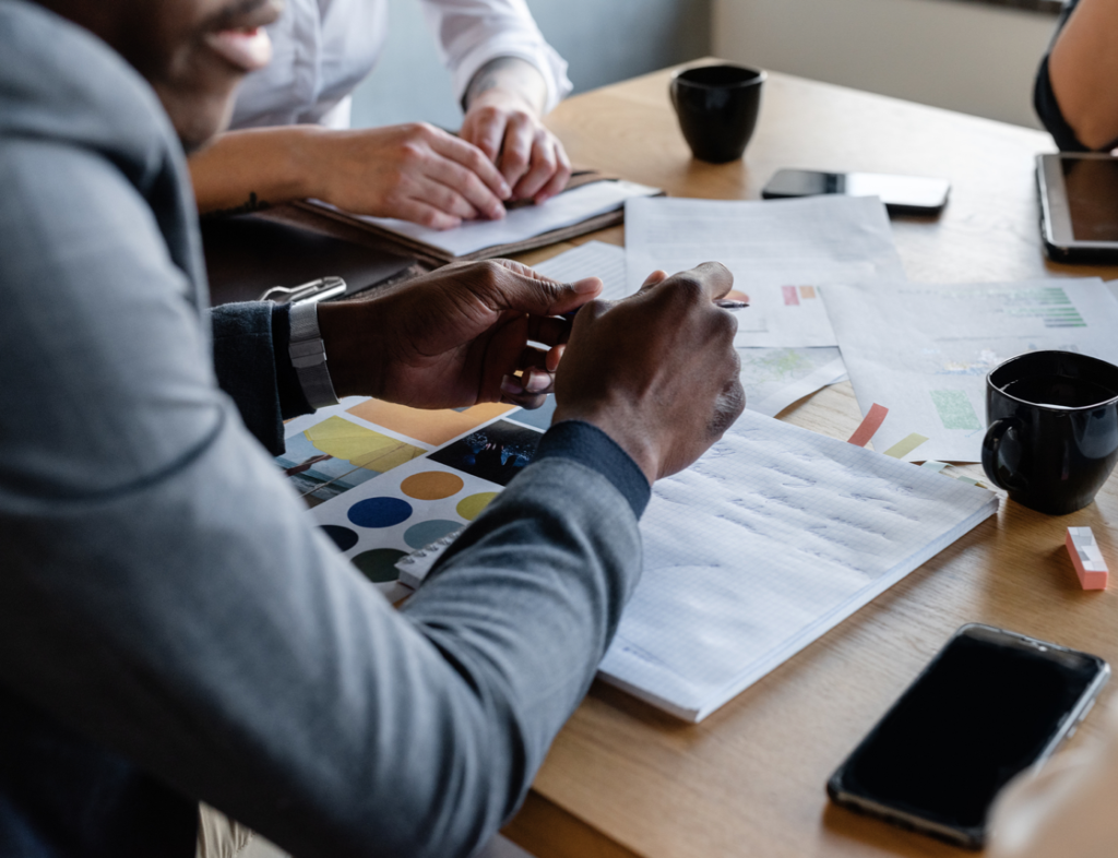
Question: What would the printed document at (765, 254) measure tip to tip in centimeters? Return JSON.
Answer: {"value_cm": 24.1}

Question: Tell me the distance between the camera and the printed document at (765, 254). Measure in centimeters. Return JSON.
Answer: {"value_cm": 137.1}

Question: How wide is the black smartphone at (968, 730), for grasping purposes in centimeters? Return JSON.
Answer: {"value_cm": 7.2}

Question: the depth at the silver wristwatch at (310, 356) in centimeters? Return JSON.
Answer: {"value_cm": 113.0}

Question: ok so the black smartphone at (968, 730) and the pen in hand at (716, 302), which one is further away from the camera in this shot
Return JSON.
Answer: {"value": "pen in hand"}

